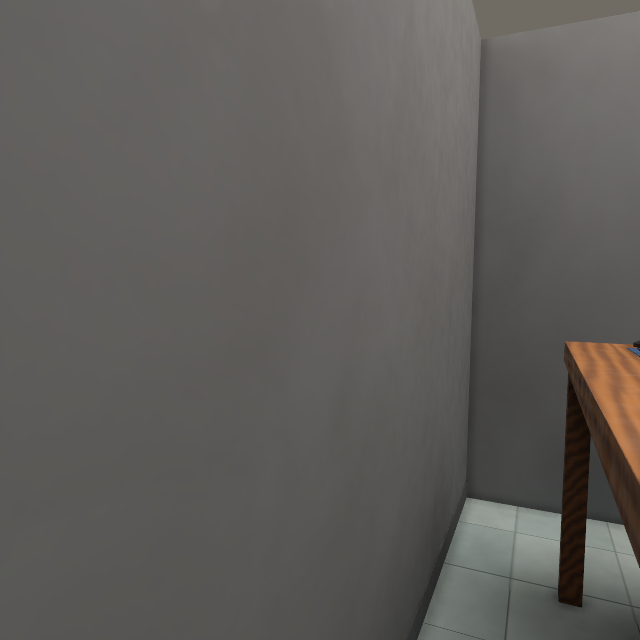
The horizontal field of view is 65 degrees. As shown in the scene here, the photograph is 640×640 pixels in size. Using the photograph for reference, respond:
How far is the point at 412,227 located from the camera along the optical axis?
3.503 feet

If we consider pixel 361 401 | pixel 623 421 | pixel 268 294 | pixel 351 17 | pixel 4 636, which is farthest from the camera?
pixel 361 401

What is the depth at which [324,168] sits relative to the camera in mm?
627

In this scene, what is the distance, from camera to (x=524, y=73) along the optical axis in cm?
195.8

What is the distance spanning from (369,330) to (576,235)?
1.46 metres

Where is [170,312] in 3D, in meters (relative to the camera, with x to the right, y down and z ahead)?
(-0.112, -0.006, 0.375)

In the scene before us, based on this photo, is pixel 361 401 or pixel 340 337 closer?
pixel 340 337

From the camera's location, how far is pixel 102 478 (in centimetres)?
32.1

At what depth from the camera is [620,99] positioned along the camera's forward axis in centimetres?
183.4

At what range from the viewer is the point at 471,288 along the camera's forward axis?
204.7 centimetres

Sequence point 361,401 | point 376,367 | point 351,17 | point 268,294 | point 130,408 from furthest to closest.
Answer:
1. point 376,367
2. point 361,401
3. point 351,17
4. point 268,294
5. point 130,408

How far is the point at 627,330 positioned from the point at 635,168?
1.955ft

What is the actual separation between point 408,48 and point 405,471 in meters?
0.88

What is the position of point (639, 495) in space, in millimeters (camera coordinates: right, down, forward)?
(245, 135, 383)

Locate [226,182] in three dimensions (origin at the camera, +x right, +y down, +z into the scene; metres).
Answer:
(-0.081, -0.120, 0.434)

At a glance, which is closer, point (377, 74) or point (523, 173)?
point (377, 74)

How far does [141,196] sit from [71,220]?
0.06 meters

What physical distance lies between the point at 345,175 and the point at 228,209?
0.983 feet

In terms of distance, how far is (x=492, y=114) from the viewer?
6.603 ft

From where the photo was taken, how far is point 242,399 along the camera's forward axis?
472 millimetres

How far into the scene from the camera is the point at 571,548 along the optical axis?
1404mm

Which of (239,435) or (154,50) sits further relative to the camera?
(239,435)

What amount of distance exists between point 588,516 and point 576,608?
0.64 metres
